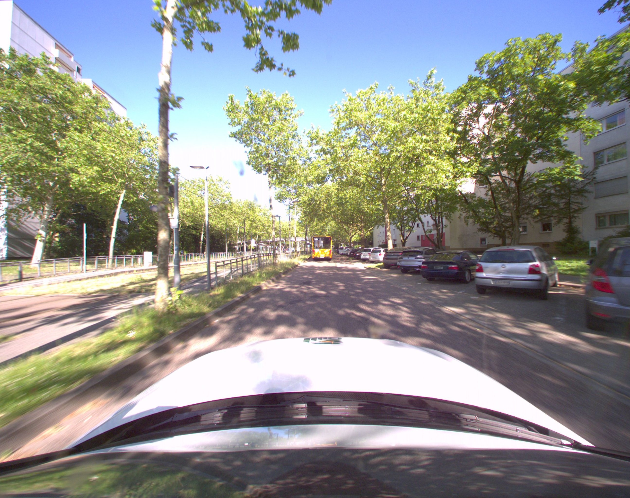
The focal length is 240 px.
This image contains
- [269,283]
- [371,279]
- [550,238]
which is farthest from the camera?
[550,238]

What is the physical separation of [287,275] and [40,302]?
9058mm

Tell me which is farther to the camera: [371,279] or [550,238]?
[550,238]

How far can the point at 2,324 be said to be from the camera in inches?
195

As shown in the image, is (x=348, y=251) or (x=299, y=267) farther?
(x=348, y=251)

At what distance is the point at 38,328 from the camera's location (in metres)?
4.57

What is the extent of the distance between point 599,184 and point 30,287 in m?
39.6

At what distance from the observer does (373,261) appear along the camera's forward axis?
2402 cm

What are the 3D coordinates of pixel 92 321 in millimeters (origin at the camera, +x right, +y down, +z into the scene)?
(-4728, 1514, 4919)

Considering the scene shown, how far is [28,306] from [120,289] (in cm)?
243

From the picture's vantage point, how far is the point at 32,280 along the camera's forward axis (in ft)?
39.1

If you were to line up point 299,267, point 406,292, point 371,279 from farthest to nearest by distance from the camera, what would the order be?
point 299,267
point 371,279
point 406,292

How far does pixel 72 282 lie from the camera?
1147 cm

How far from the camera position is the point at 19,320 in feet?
17.3

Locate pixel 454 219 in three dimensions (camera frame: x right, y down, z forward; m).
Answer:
(19.75, -4.08, 34.47)

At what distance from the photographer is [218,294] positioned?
7.59 m

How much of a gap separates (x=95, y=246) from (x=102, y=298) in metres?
49.3

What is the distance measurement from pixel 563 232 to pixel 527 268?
86.1 feet

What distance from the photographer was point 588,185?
21816 millimetres

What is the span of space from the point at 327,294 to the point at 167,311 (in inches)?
183

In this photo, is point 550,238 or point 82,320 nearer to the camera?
point 82,320

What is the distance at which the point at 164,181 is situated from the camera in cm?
489

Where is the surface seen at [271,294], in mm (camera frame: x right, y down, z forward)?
(-1643, 1571, 8050)
